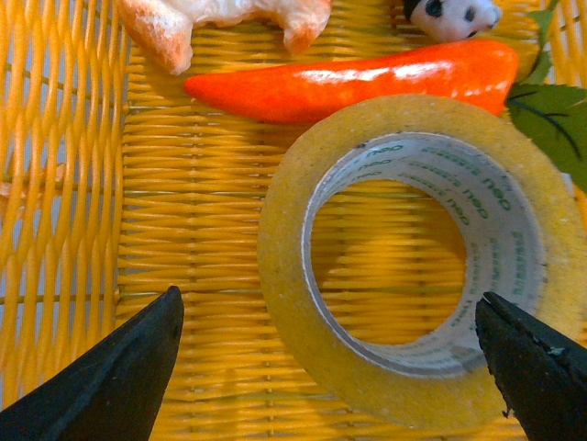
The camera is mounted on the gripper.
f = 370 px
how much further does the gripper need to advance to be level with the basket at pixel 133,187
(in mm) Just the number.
76
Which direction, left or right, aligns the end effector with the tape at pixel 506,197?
right
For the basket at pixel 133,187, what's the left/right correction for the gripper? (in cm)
8.2 left
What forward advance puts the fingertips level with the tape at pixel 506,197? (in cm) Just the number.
3.8
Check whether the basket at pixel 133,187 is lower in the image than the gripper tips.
no
